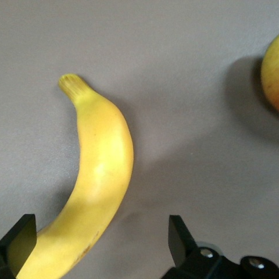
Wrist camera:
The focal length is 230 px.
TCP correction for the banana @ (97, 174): 0.2 centimetres left; 4.2 centimetres up
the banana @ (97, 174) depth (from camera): 15.0 centimetres
